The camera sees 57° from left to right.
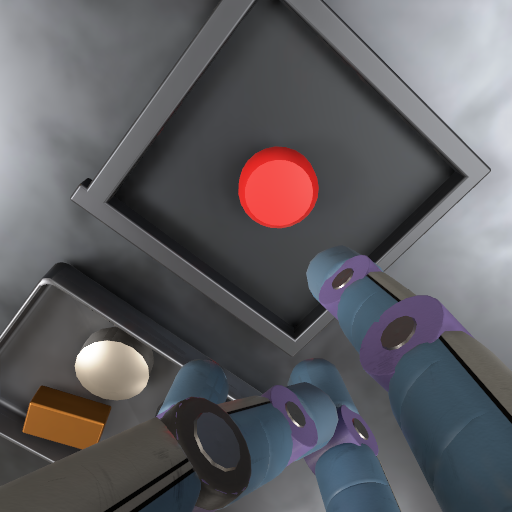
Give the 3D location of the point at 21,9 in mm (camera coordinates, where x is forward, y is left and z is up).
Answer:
(274, 137, 144)

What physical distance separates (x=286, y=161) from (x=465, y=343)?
0.642 ft

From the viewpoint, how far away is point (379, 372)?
9.5 centimetres

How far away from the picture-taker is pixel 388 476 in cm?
42.9

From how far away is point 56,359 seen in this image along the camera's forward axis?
0.372m

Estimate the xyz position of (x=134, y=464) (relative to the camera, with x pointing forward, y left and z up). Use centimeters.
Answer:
(7.6, 2.0, -3.4)

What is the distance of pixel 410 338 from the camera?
0.095 m

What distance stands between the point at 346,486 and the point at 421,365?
7.6cm

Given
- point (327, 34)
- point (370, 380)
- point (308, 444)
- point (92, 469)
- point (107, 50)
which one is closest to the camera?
point (92, 469)

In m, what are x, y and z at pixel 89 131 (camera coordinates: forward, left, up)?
(0.302, 0.107, 0.080)

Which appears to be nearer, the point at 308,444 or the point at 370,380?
the point at 308,444

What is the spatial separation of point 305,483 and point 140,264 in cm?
25.9

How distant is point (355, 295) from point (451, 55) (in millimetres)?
226

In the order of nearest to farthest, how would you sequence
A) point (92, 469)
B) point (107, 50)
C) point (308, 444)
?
point (92, 469) → point (308, 444) → point (107, 50)

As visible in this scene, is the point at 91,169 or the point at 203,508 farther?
the point at 91,169

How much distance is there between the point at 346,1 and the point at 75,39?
16.2 cm

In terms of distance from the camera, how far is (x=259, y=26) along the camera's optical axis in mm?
270

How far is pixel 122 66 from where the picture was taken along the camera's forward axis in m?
0.286

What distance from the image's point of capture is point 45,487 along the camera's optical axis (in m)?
0.064

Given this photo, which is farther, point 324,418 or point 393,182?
point 393,182

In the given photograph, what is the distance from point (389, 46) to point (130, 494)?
283 millimetres

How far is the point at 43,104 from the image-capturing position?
0.295m

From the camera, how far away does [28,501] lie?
6.1 centimetres
